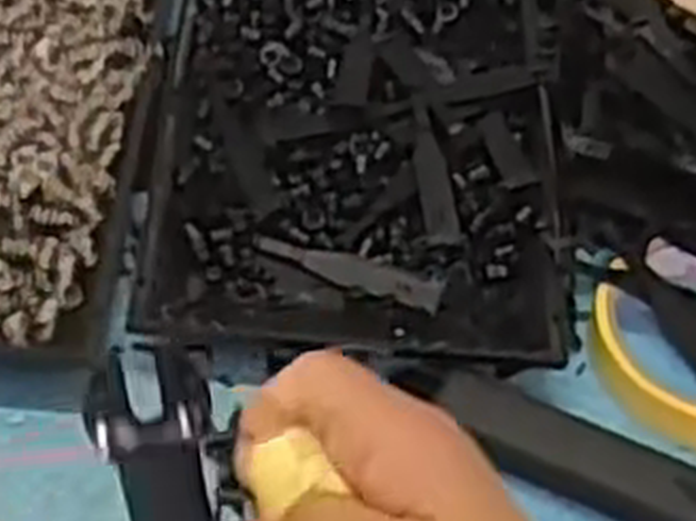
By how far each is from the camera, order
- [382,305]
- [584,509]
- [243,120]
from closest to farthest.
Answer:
[584,509]
[382,305]
[243,120]

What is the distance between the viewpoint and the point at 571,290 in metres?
0.52

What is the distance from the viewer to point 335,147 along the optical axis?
540mm

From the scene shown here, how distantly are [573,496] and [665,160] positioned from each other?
152 mm

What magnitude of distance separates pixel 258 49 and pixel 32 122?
10.2 cm

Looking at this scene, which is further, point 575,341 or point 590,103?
point 590,103

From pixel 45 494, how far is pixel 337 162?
177mm

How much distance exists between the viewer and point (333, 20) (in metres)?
0.60

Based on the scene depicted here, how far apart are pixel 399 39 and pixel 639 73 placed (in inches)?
4.06

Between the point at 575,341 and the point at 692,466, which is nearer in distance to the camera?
the point at 692,466

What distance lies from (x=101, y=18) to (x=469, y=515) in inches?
14.38

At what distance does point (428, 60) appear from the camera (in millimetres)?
574

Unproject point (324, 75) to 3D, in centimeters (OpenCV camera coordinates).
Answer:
(-1.0, -7.8, 57.2)

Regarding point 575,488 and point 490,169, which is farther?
point 490,169

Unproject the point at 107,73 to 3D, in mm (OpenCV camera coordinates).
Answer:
(-99, -77, 557)

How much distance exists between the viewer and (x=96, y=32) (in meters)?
0.58

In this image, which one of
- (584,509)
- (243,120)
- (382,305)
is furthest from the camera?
(243,120)

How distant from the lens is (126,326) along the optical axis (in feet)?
1.56

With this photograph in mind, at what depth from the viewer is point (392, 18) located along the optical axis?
0.60 m

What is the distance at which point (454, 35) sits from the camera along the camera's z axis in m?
0.59

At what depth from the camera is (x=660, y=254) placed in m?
0.52

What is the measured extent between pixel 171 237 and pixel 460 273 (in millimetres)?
110

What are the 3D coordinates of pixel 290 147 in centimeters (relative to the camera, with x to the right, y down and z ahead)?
(-2.3, -4.5, 54.1)
